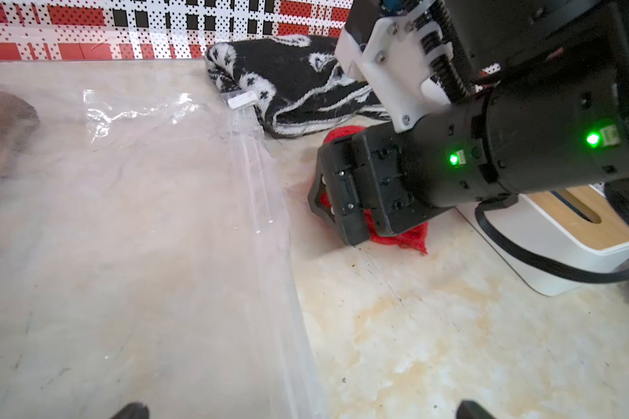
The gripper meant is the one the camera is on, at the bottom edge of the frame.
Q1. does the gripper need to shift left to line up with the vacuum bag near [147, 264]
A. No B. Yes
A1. B. Yes

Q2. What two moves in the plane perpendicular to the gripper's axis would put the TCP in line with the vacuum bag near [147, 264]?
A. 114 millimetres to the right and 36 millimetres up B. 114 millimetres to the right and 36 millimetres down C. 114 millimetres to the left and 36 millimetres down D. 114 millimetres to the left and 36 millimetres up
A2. C. 114 millimetres to the left and 36 millimetres down

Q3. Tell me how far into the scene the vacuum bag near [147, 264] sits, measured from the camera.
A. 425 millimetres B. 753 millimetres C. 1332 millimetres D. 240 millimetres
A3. D. 240 millimetres

